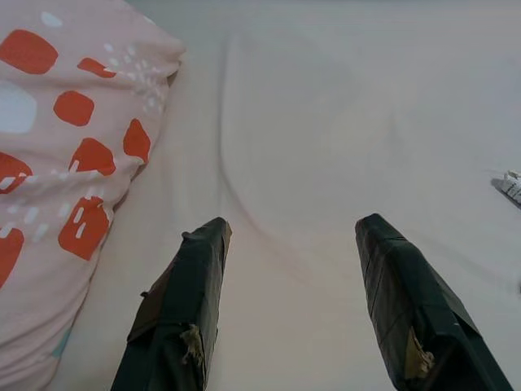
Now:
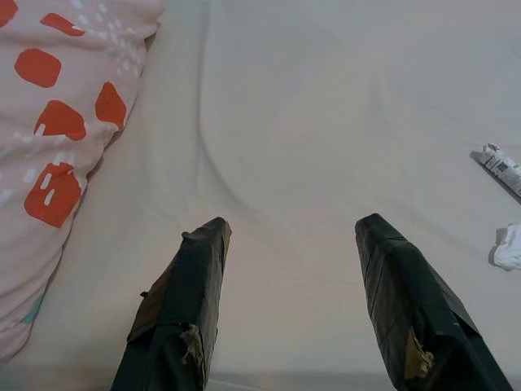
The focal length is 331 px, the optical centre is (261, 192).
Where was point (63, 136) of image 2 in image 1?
[95, 171]
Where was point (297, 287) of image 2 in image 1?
[323, 320]
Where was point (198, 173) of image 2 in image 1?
[220, 204]
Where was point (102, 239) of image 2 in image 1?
[128, 270]
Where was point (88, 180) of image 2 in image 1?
[114, 212]
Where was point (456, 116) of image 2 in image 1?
[473, 144]
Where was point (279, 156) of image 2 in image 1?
[299, 187]
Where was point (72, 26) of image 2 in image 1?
[104, 68]
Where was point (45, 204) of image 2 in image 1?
[77, 237]
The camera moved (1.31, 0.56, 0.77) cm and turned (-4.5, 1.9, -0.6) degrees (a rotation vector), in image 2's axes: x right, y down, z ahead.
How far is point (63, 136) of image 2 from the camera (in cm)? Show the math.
In image 1: (95, 171)
Lens distortion: small
Without the rotation = (95, 171) rotated by (4.5, -1.9, 0.6) degrees = (80, 142)
Disparity in x = 80 - 63 = 17 px
Pixels from centre = 80 - 261 = -181 px
Depth = (focal length · move right - pixels from centre · move ahead) / disparity = (331 · 1.31 - (-181) · 0.77) / 17 = (433.61 - (-139.37)) / 17 = 572.98 / 17 = 33.7 cm
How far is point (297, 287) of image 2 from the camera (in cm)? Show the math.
In image 1: (323, 320)
Lens distortion: small
Without the rotation = (323, 320) rotated by (4.5, -1.9, 0.6) degrees = (309, 291)
Disparity in x = 309 - 297 = 12 px
Pixels from centre = 309 - 261 = 48 px
Depth = (focal length · move right - pixels from centre · move ahead) / disparity = (331 · 1.31 - 48 · 0.77) / 12 = (433.61 - 36.96) / 12 = 396.65 / 12 = 33.1 cm
